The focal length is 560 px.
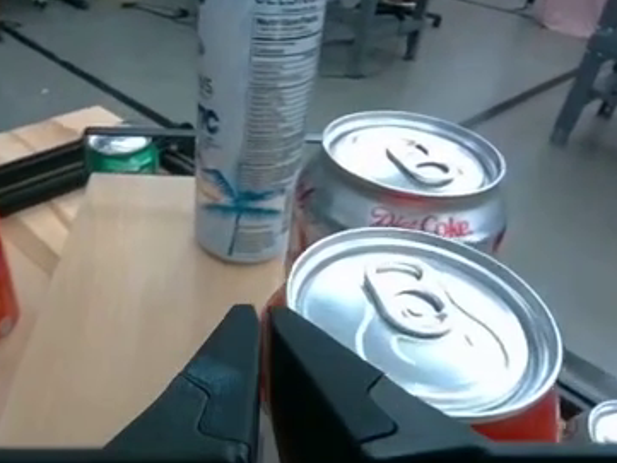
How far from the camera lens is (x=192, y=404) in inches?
2.59

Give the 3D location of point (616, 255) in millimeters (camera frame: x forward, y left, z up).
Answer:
(2169, -1082, -87)

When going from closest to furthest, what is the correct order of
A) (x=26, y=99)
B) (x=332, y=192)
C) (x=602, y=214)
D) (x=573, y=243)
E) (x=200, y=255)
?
(x=332, y=192), (x=200, y=255), (x=573, y=243), (x=602, y=214), (x=26, y=99)

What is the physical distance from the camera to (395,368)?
0.115 metres

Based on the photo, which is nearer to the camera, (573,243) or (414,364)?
(414,364)

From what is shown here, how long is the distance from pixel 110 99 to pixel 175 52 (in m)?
0.830

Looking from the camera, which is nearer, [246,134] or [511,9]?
[246,134]

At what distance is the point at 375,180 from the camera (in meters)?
0.160

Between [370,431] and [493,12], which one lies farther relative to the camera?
[493,12]

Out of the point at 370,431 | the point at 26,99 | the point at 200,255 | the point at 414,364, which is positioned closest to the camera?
the point at 370,431

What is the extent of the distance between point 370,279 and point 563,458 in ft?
0.314

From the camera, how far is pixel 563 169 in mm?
2665

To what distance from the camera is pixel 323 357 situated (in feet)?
0.270

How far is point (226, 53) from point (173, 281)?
12.2 cm

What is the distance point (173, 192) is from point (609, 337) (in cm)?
178.0

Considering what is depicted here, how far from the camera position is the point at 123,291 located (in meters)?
0.281

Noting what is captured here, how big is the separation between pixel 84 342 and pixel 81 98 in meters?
2.821

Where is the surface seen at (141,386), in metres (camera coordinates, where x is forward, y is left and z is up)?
(0.234, 0.073, -0.068)

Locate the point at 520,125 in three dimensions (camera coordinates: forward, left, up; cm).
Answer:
(302.4, -105.6, 53.8)

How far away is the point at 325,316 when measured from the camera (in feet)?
0.411

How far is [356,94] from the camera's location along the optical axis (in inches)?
122.54

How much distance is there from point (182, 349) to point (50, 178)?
42.9 centimetres

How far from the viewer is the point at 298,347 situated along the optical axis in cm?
8.5
